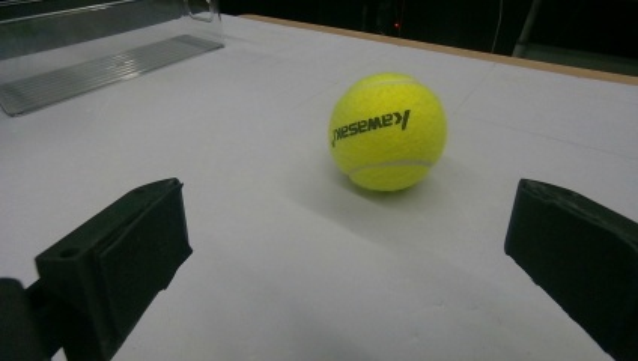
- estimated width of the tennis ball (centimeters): 6.0
